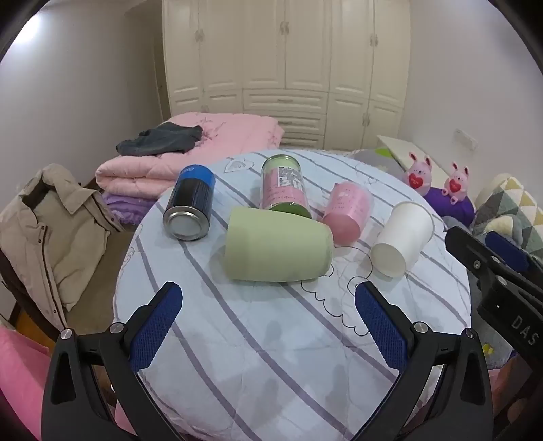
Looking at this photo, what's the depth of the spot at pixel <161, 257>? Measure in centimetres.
24.5
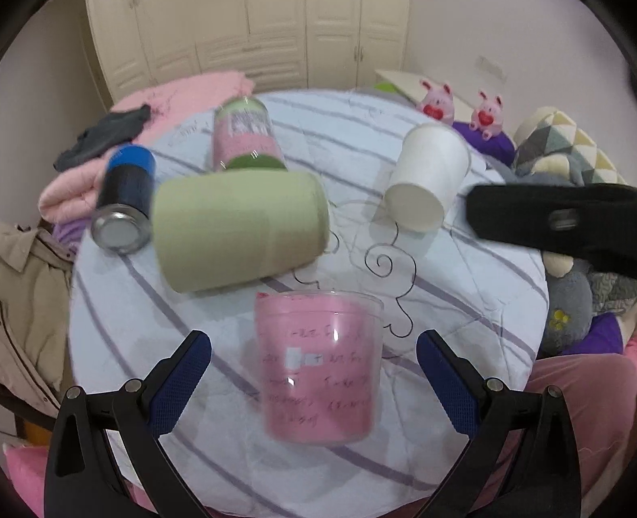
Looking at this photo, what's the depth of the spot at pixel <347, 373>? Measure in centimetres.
9.4
